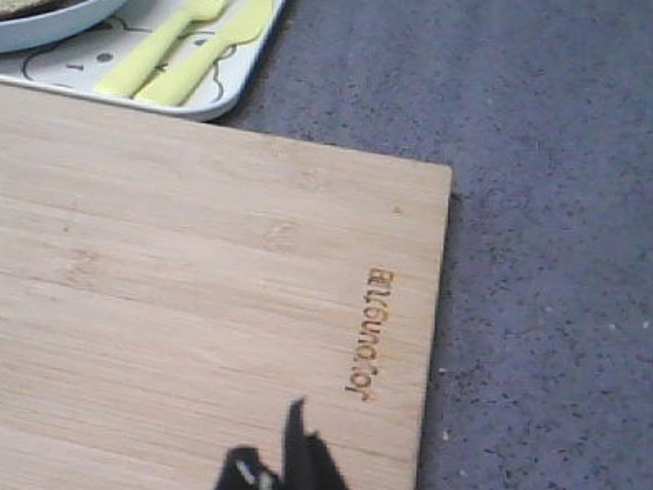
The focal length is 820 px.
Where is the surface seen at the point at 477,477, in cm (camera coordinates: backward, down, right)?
(-29.3, 8.2, 5.3)

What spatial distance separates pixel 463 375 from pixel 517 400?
22mm

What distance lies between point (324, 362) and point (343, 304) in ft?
0.108

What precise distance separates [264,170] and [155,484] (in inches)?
6.92

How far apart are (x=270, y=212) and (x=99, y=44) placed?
19.9 cm

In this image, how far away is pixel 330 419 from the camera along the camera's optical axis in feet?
0.938

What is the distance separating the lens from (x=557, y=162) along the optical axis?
17.91 inches

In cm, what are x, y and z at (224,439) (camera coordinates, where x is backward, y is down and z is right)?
(-27.4, 6.6, -3.5)

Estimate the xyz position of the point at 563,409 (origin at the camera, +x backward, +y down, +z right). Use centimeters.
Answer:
(-32.3, 6.3, 9.1)

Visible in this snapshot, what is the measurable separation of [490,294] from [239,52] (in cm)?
22.8

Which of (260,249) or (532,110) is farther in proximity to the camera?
(532,110)

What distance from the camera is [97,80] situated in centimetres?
46.1

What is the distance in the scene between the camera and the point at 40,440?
0.266 metres

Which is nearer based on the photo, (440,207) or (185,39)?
(440,207)

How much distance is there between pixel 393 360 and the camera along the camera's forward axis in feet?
1.015

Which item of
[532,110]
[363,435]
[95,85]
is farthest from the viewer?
[532,110]

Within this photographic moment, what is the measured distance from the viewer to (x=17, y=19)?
44.9cm

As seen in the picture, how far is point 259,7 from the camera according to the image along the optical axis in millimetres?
541

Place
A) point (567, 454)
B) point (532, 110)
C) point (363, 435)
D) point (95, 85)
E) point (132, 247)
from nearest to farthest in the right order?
point (363, 435)
point (567, 454)
point (132, 247)
point (95, 85)
point (532, 110)

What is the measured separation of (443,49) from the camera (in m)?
0.542

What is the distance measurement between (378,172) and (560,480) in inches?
6.58

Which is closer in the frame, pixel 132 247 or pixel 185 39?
pixel 132 247

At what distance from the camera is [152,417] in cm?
27.8
